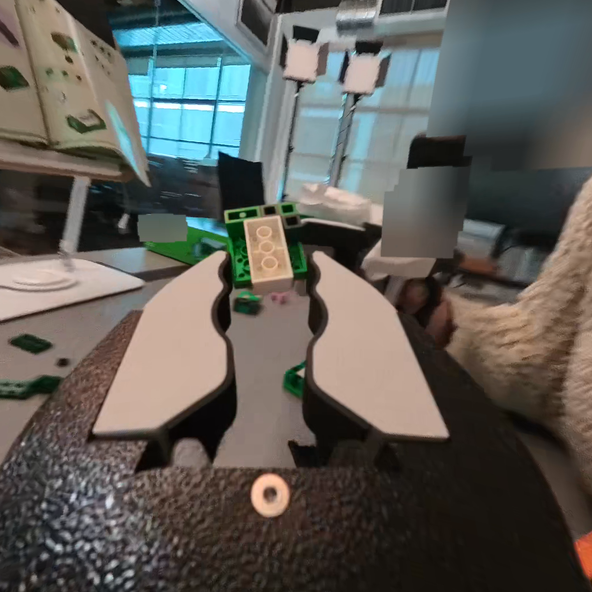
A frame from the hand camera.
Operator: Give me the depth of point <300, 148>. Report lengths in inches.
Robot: Around 176 in.
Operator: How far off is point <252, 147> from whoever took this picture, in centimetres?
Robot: Looks like 443 cm.
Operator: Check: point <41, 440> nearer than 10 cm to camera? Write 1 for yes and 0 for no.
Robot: 1
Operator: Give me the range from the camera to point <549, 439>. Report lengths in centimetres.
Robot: Somewhere near 32 cm.
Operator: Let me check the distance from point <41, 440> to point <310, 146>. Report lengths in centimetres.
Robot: 486 cm
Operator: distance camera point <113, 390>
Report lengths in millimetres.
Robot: I'd say 67 mm.
